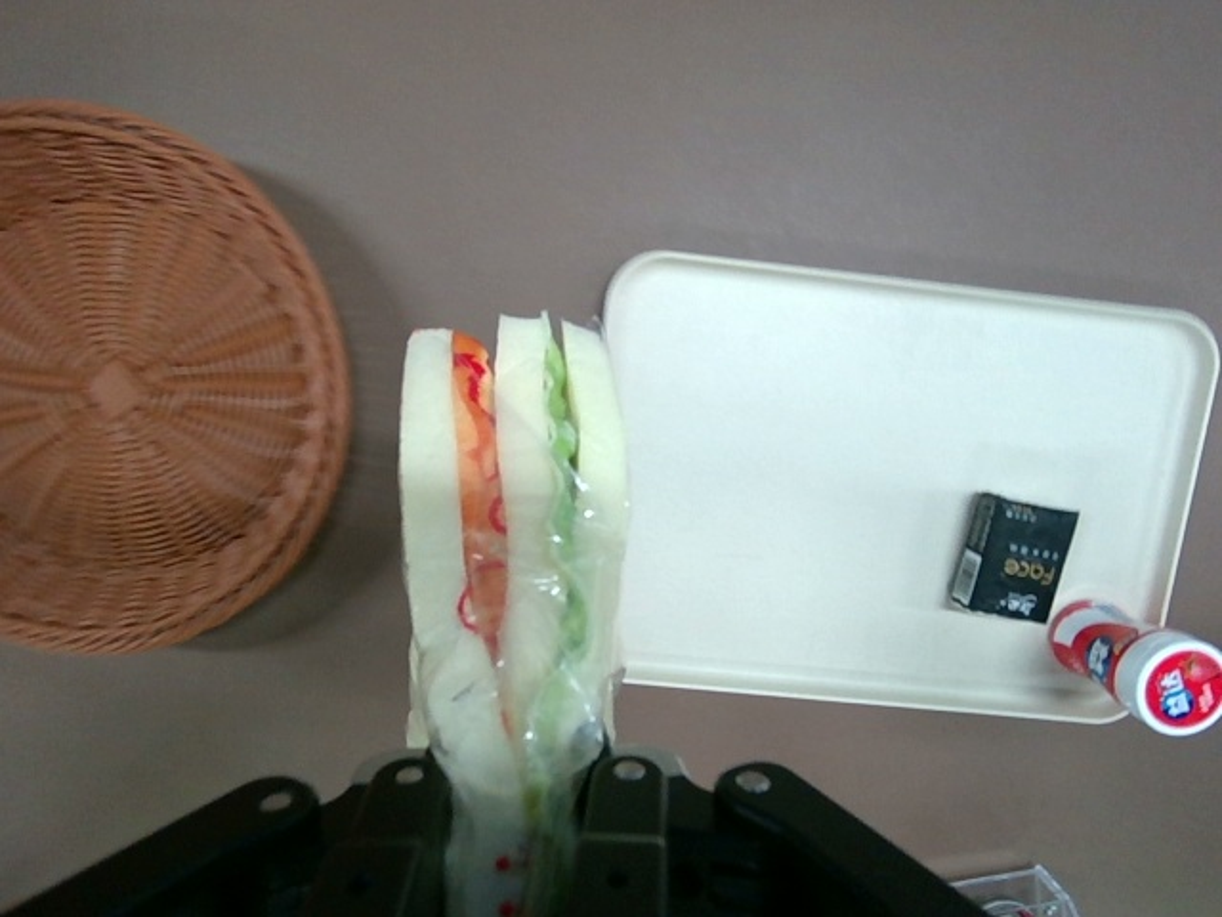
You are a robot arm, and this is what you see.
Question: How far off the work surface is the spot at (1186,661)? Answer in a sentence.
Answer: It's 7.2 centimeters up.

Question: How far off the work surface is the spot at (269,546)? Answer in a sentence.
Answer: Its height is 5.2 centimeters.

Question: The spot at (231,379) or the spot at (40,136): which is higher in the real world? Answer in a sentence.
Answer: It's the spot at (40,136).

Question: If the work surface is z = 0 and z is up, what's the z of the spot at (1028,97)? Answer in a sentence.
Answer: It's 0.0 centimeters up.

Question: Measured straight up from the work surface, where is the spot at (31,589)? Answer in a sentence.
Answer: It's 3.5 centimeters up.

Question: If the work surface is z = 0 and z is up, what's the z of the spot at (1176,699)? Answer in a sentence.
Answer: Its height is 7.3 centimeters.

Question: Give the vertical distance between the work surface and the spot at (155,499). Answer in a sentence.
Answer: Its height is 1.6 centimeters.

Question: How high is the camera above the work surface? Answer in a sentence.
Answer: It's 45.4 centimeters up.

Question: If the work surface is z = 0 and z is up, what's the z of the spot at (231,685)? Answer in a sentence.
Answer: It's 0.0 centimeters up.

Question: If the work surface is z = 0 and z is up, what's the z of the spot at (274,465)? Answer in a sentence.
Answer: Its height is 1.5 centimeters.

